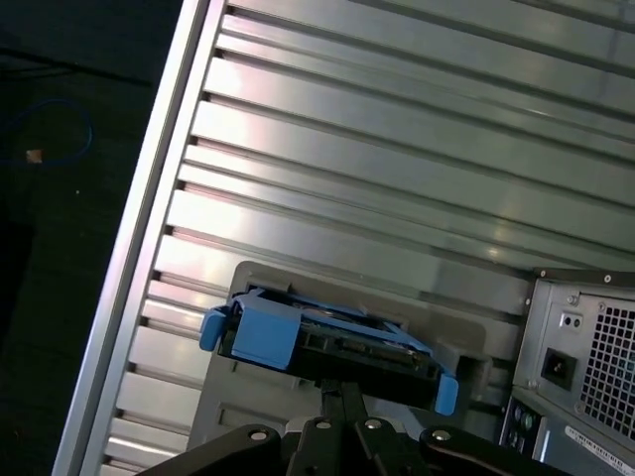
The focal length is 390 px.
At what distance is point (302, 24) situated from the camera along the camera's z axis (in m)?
0.34

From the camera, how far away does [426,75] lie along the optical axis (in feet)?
1.12

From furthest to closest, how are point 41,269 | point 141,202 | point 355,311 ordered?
point 41,269
point 141,202
point 355,311

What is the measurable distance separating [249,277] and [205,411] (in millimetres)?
116

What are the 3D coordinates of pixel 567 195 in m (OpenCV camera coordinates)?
(0.219, -0.041, 0.341)

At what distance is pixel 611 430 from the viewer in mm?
237

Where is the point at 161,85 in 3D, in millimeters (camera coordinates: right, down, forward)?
(-135, -135, 335)

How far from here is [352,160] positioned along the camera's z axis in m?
0.34

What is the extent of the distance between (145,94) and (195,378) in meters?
1.08

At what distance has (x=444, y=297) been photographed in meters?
0.34

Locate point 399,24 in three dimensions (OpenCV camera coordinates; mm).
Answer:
(71, -192, 341)

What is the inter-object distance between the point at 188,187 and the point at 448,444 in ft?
0.97

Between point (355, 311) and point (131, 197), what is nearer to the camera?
point (355, 311)

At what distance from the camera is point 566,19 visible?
0.34 metres

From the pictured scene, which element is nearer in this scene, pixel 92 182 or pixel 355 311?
pixel 355 311

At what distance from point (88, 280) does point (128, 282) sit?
37.28 inches

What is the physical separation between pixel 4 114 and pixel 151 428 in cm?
125.0

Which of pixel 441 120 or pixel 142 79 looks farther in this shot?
pixel 142 79

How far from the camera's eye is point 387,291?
335 millimetres

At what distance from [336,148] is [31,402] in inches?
50.02

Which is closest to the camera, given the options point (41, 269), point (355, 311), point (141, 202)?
point (355, 311)

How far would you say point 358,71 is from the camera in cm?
34.0

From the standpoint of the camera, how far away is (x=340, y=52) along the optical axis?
0.34m
